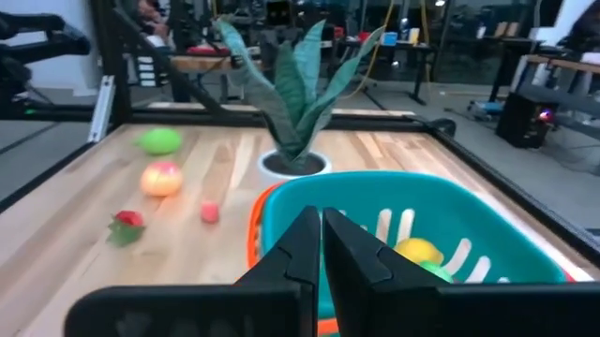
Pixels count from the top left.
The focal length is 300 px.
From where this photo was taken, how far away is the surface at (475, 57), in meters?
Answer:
Roughly 3.842 meters from the viewpoint.
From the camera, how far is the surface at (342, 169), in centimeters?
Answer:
About 51.7 centimeters from the camera.
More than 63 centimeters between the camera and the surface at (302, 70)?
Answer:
Nope
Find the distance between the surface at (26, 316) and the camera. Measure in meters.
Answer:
Roughly 0.263 meters.
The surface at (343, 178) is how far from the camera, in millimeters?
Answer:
Approximately 319 millimeters.
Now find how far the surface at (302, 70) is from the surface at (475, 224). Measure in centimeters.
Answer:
My estimate is 24.9 centimeters.
